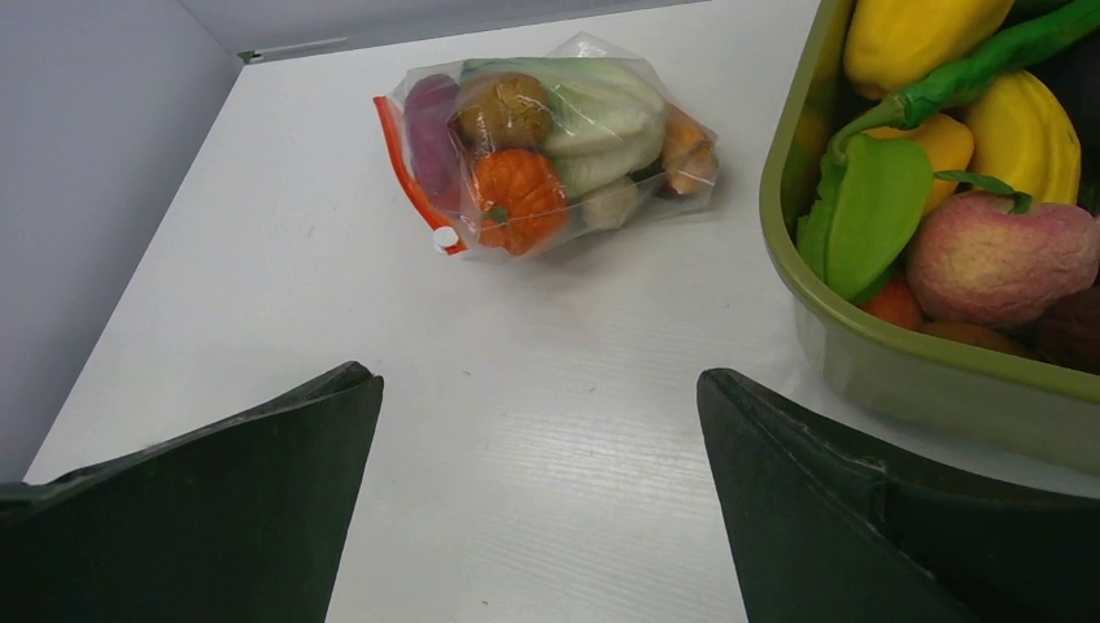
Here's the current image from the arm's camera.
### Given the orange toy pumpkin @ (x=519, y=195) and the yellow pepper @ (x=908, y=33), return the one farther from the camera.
the orange toy pumpkin

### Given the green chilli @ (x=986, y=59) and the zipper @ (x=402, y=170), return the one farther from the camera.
the zipper

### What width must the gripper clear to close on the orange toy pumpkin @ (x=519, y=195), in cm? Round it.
6 centimetres

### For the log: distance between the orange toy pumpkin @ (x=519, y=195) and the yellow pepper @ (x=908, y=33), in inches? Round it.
9 inches

